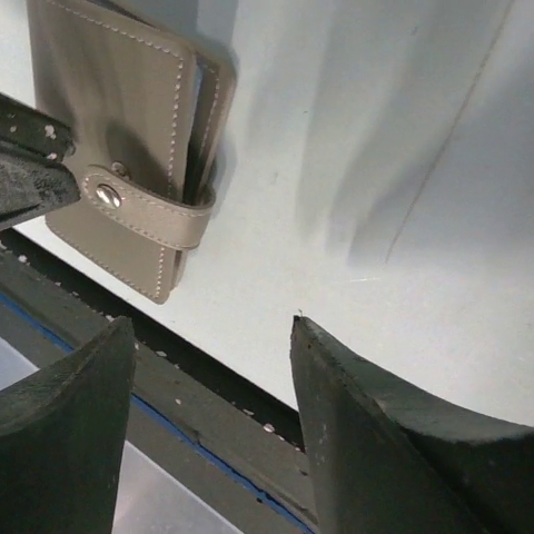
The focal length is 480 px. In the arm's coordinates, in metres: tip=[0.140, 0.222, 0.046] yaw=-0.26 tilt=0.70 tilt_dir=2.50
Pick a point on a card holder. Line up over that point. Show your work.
Card holder: at (129, 82)
Spot straight below the gripper: (275, 269)
Error right in the image: about -0.042 m
Error up in the image: about 0.062 m
Image right, in the arm's axes = (cos(yaw), sin(yaw)) = (cos(-0.26), sin(-0.26)) = (0.966, -0.257)
Image up, in the arm's axes = (-sin(yaw), cos(yaw)) = (0.257, 0.966)
Move = error right * image right + error up * image up = -0.042 * (0.966, -0.257) + 0.062 * (0.257, 0.966) = (-0.025, 0.071) m
Goal = tip + move = (0.140, 0.222) + (-0.025, 0.071) = (0.115, 0.293) m
Length of the move = sqrt((-0.025)^2 + 0.071^2) = 0.075 m
Lined up before the move (within 0.02 m)? 0.075 >= 0.02, so no
